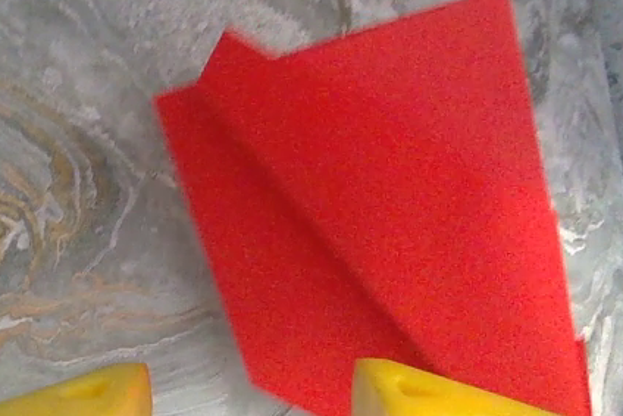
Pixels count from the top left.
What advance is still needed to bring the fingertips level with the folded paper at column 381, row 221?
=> 6.3 centimetres.
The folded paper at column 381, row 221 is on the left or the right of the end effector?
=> Right.
